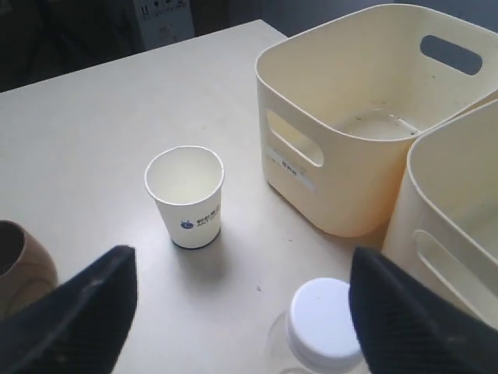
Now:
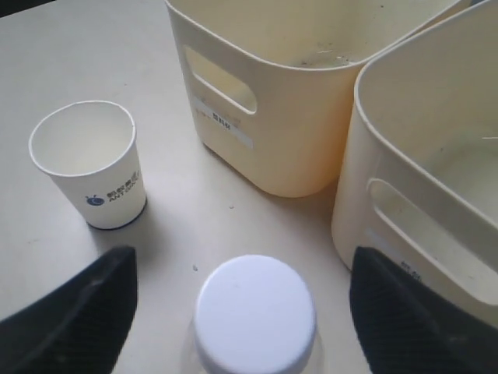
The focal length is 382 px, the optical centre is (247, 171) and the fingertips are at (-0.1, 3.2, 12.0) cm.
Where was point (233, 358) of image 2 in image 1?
[317, 343]
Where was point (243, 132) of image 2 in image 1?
[308, 179]
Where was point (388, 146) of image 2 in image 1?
[432, 207]
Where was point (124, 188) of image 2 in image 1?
[209, 216]
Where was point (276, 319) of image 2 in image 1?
[345, 321]
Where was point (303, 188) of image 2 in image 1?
[356, 229]
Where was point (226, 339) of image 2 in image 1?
[312, 330]
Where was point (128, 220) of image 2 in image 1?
[206, 242]
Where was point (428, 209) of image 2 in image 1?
[460, 257]
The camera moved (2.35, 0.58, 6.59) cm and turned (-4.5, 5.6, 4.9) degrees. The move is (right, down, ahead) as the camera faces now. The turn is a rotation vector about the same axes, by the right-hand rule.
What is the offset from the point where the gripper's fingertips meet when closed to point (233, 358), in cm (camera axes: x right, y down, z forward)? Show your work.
Same point in image 1: (317, 343)
Lens distortion: small
Without the rotation = (317, 343) rotated by (4.5, -5.6, -4.9) degrees = (290, 301)
Shift in x = 290 - 233 = 57 px
Pixels from centre = 290 - 247 = 43 px
Depth = (focal length * move right - pixels from centre * move ahead) / shift = (382 * 2.35 - 43 * 6.59) / 57 = (897.7 - 283.37) / 57 = 614.33 / 57 = 10.8 cm
Right of the camera = (x - centre x) * depth / focal length = (233 - 247) * 10.8 / 382 = -0.4 cm
Down from the camera = (y - centre y) * depth / focal length = (358 - 171) * 10.8 / 382 = 5.3 cm
From the fingertips = (right, down, depth) - fingertips = (-0.4, 5.3, 10.8) - (-0.1, 3.2, 12.0) = (-0.3, 2.1, -1.2) cm
Would closing now pinch that exact spot? maybe
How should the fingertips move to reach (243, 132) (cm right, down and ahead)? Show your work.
Same point in image 1: (308, 179)
Lens distortion: small
Without the rotation = (308, 179) rotated by (4.5, -5.6, -4.9) degrees = (269, 145)
Shift in x = 269 - 243 = 26 px
Pixels from centre = 269 - 247 = 22 px
Depth = (focal length * move right - pixels from centre * move ahead) / shift = (382 * 2.35 - 22 * 6.59) / 26 = (897.7 - 144.98) / 26 = 752.72 / 26 = 29.0 cm
Right of the camera = (x - centre x) * depth / focal length = (243 - 247) * 29.0 / 382 = -0.3 cm
Down from the camera = (y - centre y) * depth / focal length = (132 - 171) * 29.0 / 382 = -3.0 cm
From the fingertips = (right, down, depth) - fingertips = (-0.3, -3.0, 29.0) - (-0.1, 3.2, 12.0) = (-0.2, -6.2, 17.0) cm
Would closing now pinch that exact spot? no
